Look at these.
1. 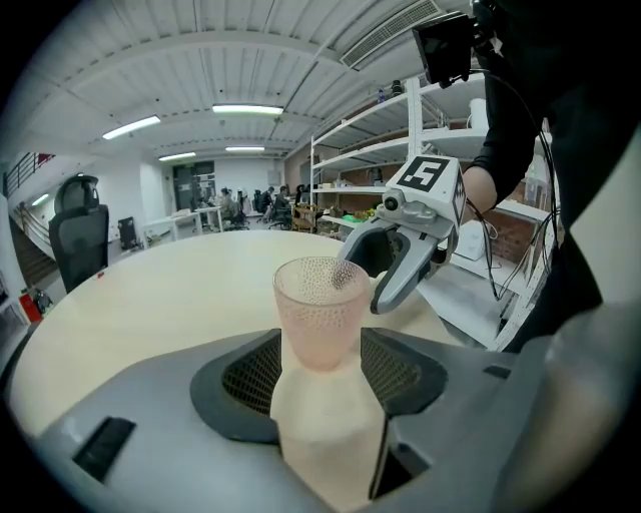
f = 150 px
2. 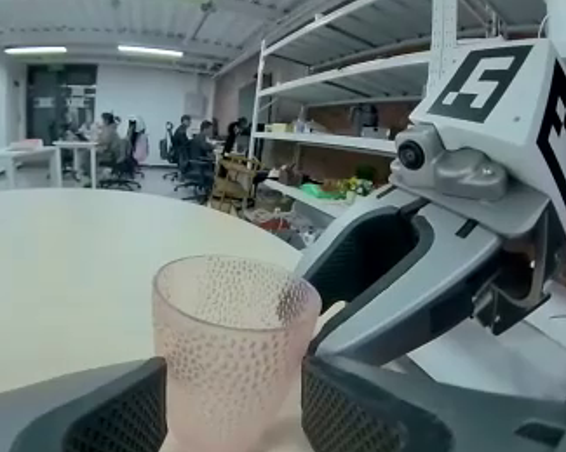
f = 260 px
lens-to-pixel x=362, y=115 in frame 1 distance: 1.32 metres
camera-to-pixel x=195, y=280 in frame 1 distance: 0.29 metres
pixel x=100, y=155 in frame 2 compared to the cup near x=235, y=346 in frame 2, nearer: the cup near x=235, y=346 in frame 2
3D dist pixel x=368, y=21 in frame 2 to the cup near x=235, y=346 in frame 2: 2.13 metres
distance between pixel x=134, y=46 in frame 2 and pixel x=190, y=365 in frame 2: 5.80 metres
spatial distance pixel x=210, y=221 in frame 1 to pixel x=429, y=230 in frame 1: 4.80 metres
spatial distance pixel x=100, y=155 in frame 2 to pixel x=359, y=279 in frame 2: 4.35 metres
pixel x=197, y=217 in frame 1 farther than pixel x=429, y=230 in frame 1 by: 1.89 metres
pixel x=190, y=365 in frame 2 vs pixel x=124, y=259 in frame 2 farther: pixel x=124, y=259 in frame 2
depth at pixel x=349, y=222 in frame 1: 1.89 metres
